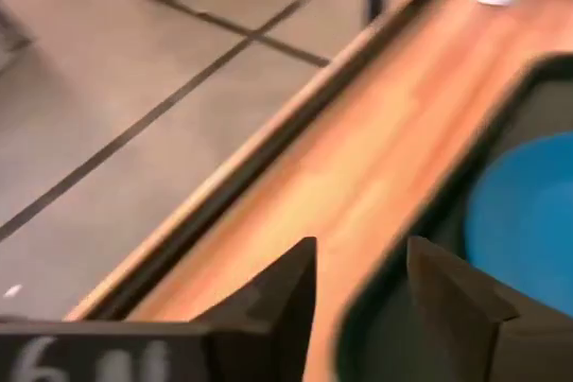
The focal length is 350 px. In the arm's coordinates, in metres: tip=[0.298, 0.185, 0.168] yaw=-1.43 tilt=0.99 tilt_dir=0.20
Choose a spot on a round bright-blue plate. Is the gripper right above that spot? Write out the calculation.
Round bright-blue plate: pixel (570, 218)
Where the gripper would land: (374, 363)
Offset right in the image ≈ 0.178 m
Offset up in the image ≈ 0.111 m
Image right, in the arm's axes = (cos(yaw), sin(yaw)) = (cos(-1.43), sin(-1.43)) = (0.140, -0.990)
Image up, in the arm's axes = (-sin(yaw), cos(yaw)) = (0.990, 0.140)
Move = offset right × image right + offset up × image up = 0.178 × (0.140, -0.990) + 0.111 × (0.990, 0.140) = (0.135, -0.161) m
New position = tip + move = (0.298, 0.185) + (0.135, -0.161) = (0.433, 0.024) m
Distance to move = √(0.135² + (-0.161)²) = 0.210 m
Lined up (within 0.02 m)? 0.210 ≥ 0.02, so no
